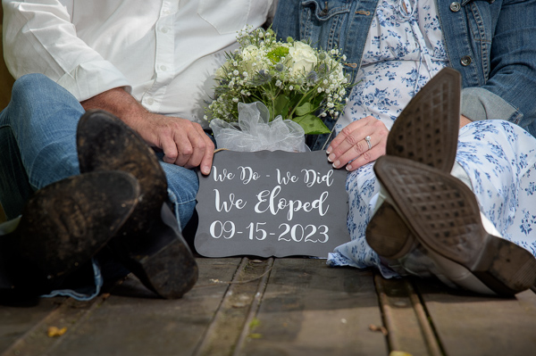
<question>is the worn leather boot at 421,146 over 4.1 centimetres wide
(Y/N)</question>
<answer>Y.</answer>
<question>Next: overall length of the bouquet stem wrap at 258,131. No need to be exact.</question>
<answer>16 centimetres.</answer>
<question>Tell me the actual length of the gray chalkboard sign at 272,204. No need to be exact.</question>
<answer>24 centimetres.</answer>
